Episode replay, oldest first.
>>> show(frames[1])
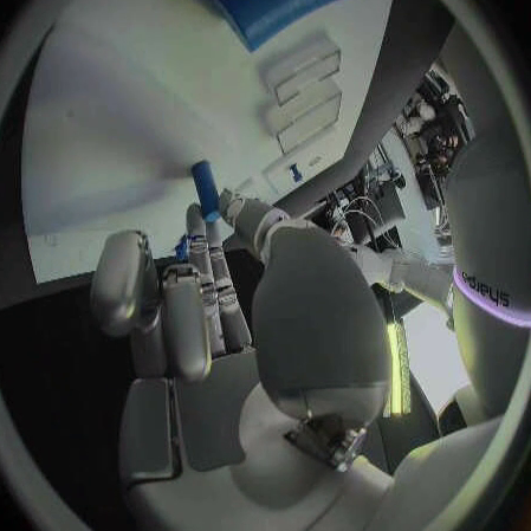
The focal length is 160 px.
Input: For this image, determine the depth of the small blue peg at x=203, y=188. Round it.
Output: 11 cm
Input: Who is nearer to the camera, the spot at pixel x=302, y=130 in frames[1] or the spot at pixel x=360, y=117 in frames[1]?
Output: the spot at pixel x=302, y=130 in frames[1]
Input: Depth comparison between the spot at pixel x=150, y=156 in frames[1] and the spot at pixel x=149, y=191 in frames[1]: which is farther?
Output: the spot at pixel x=149, y=191 in frames[1]
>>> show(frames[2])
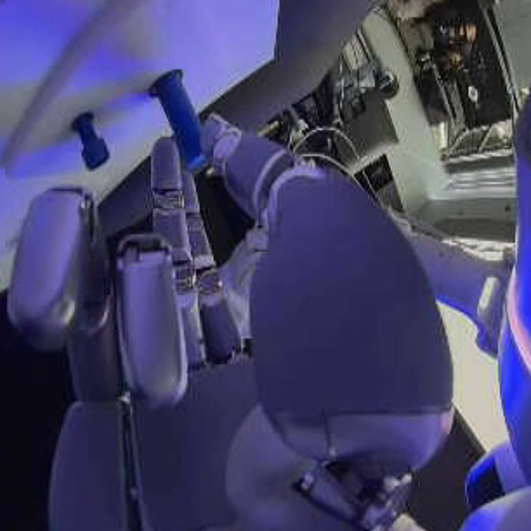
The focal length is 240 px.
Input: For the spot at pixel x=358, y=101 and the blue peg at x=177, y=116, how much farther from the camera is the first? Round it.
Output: 118 cm
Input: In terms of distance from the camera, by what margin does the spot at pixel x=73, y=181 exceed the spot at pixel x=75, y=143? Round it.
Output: 4 cm
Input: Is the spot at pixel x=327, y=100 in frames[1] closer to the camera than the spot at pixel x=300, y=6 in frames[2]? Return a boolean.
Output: true
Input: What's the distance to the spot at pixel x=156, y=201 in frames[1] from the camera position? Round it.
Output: 13 cm
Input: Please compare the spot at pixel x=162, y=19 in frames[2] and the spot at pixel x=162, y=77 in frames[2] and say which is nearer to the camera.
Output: the spot at pixel x=162, y=19 in frames[2]
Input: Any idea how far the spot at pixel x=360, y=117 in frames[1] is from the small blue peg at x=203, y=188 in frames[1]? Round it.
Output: 24 cm
